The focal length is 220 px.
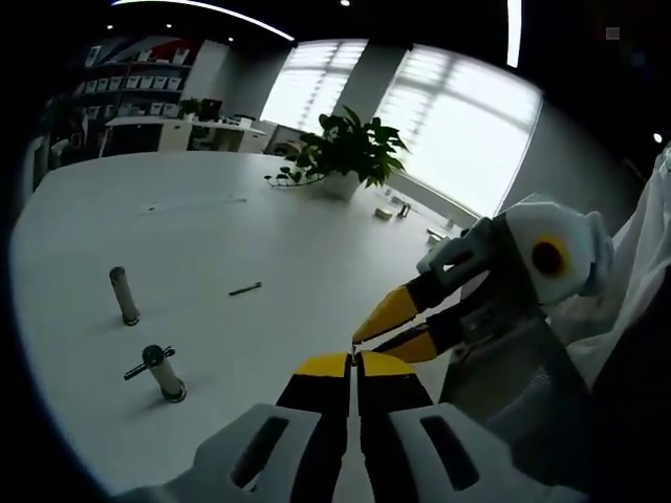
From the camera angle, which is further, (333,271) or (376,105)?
(376,105)

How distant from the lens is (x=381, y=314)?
0.136m

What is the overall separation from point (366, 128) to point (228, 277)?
739 millimetres

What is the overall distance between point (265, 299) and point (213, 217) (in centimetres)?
24.2

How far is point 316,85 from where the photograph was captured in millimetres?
2710

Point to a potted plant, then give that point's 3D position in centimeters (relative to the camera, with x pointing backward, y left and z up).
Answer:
[346,157], at (-75.3, 1.2, 35.8)

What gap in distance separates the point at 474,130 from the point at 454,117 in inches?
10.35

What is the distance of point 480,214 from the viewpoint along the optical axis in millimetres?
2051

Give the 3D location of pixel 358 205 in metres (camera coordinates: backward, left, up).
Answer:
(-0.894, -0.034, 0.206)

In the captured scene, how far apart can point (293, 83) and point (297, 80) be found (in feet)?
0.325

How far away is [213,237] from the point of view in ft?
1.123

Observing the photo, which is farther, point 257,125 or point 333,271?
point 257,125

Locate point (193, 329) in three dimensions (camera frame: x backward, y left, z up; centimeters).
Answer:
(-19.2, 17.4, -8.2)

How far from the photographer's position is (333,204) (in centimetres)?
77.1

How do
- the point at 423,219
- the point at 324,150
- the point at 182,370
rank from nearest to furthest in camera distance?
the point at 182,370
the point at 324,150
the point at 423,219

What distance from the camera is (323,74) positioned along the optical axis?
8.542 feet

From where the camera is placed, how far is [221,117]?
2.591m

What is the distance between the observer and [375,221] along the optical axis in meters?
0.792
